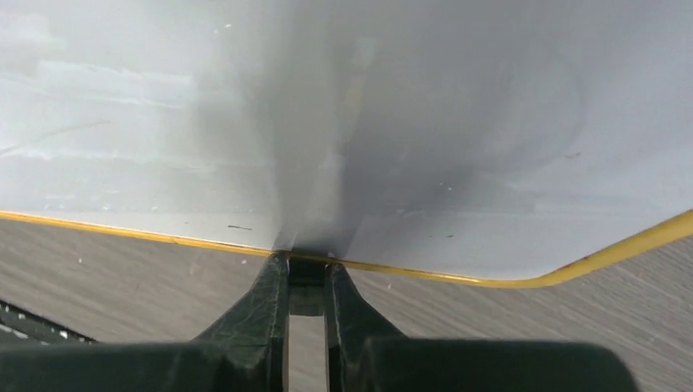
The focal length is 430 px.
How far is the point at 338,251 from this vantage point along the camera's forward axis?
0.134 meters

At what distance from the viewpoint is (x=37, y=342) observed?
25.3 centimetres

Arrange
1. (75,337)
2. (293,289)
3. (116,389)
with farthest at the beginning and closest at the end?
(75,337) > (293,289) > (116,389)

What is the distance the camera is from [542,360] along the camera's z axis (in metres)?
0.034

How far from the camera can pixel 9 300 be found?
0.237m

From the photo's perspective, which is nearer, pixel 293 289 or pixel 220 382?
pixel 220 382

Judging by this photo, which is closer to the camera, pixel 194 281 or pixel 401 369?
pixel 401 369

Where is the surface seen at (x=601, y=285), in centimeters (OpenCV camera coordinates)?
(12.5, 4.5, 21.4)

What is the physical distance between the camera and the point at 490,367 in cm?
3.3

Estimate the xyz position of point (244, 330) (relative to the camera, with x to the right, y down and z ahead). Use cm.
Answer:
(-2.0, 2.6, 8.1)

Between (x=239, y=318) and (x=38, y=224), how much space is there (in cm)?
18.6

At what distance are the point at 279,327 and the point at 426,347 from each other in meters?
0.056

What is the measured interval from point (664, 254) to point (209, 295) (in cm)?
22.6

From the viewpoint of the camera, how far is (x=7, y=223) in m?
0.212

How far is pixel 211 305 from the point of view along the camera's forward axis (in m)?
0.232

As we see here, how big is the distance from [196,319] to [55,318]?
9.1 centimetres

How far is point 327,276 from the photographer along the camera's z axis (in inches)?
4.77

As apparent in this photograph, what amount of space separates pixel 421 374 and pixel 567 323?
0.230 metres

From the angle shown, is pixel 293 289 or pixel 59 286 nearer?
pixel 293 289

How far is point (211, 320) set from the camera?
0.778 ft

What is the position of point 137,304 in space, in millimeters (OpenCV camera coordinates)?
(-120, 62, 234)

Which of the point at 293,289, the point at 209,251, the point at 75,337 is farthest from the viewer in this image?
the point at 75,337

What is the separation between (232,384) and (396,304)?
7.83 inches
